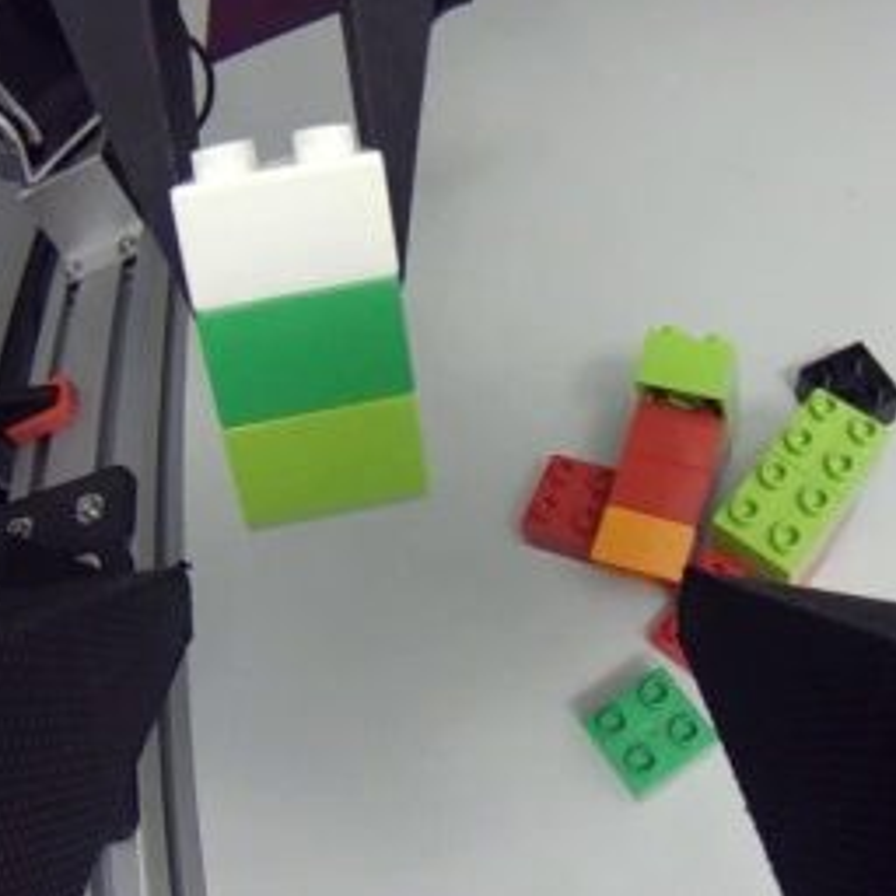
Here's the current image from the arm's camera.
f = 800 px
farther from viewpoint the green brick near column 330, row 460 vs the lime-green brick near column 775, row 523 = the lime-green brick
the green brick near column 330, row 460–the lime-green brick near column 775, row 523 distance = 15.7 centimeters
true length of the green brick near column 330, row 460 = 3.0 centimeters
